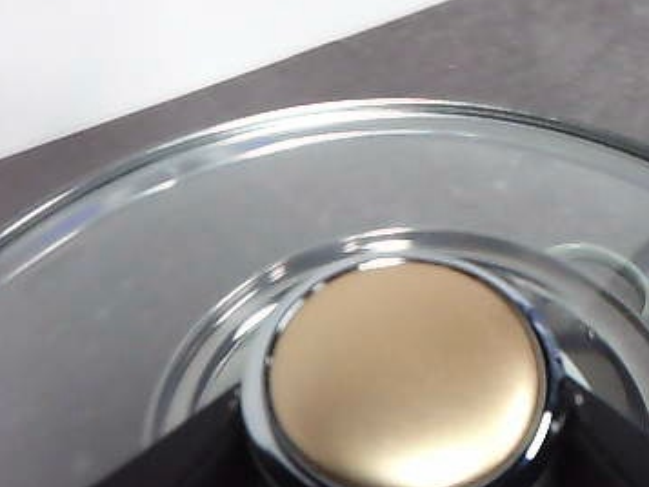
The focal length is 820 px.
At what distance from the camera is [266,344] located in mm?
106

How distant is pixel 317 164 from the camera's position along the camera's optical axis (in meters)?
0.21

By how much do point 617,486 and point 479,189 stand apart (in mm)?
121

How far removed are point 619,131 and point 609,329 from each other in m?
0.54

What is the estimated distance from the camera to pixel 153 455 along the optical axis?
0.10 meters

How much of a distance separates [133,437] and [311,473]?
95 mm

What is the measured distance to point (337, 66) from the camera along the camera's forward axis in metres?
0.83

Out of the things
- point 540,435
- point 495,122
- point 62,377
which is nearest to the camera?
point 540,435

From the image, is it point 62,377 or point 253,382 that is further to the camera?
point 62,377

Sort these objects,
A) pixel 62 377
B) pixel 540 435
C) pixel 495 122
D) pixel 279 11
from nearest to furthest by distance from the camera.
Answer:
pixel 540 435, pixel 62 377, pixel 495 122, pixel 279 11

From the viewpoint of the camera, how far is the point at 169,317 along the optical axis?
191 mm

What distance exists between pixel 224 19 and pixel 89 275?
25.47 inches

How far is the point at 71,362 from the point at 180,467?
0.09 meters

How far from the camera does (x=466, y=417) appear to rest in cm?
9.5

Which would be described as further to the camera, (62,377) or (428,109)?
(428,109)

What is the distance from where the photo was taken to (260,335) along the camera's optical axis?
107 mm

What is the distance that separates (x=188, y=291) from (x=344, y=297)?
3.58 inches

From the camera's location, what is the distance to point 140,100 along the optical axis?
2.655ft

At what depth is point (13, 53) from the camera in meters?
0.72

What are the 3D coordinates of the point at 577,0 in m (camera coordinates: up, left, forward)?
(0.268, -0.277, 0.885)

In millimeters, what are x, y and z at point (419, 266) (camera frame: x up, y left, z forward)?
(-3, -13, 113)

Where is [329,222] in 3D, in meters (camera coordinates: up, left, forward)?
(0.005, -0.001, 0.201)

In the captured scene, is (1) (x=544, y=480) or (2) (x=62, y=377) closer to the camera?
(1) (x=544, y=480)
